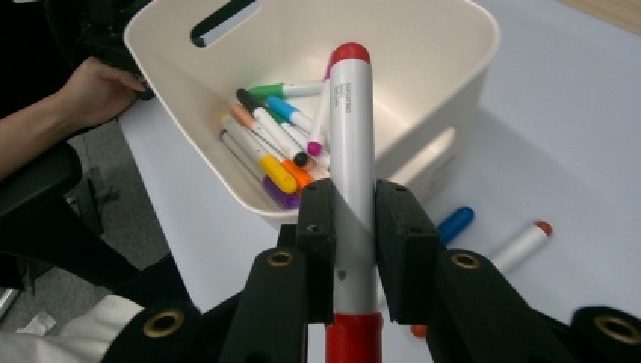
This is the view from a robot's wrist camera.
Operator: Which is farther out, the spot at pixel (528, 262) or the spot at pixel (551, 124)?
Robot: the spot at pixel (551, 124)
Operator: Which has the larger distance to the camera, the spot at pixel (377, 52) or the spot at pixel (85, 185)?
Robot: the spot at pixel (85, 185)
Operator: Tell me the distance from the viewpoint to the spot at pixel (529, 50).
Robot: 34.6 cm
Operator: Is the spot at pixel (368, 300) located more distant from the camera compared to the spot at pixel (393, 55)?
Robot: no
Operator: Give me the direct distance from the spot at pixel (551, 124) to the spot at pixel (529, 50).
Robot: 9.6 cm
